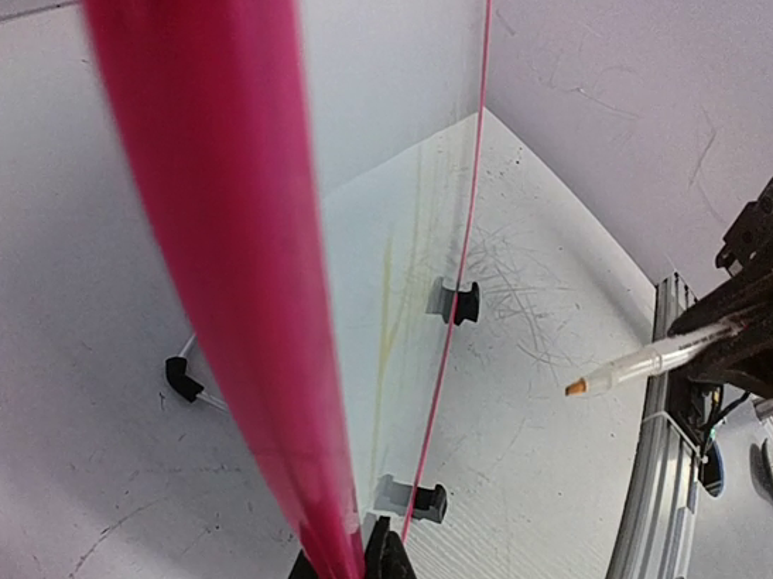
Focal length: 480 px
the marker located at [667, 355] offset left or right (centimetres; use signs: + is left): -10
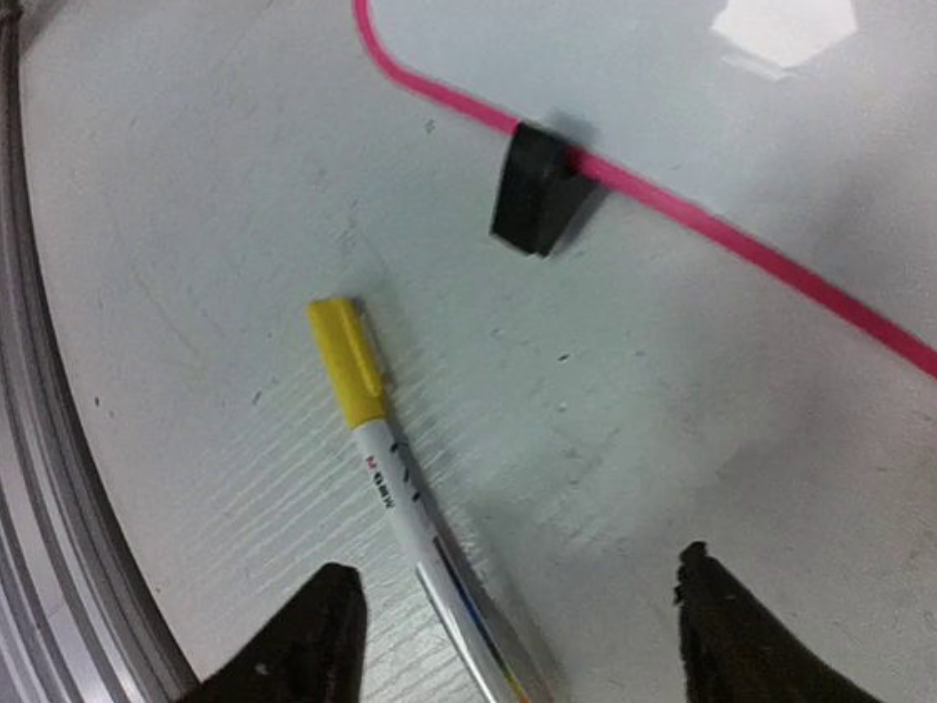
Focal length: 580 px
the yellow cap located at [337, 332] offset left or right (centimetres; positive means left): 5
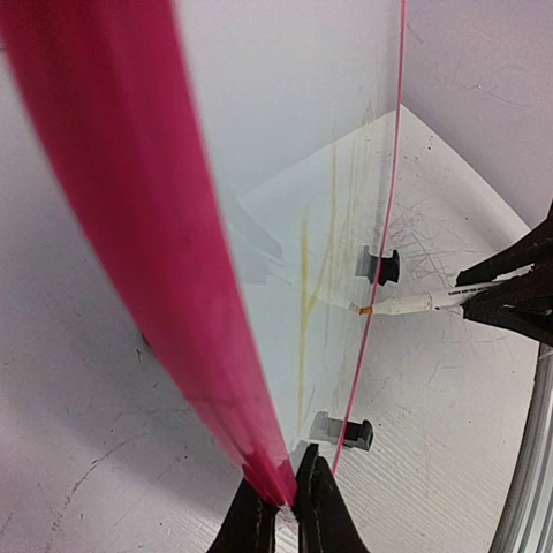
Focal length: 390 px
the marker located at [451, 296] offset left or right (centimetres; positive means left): -8
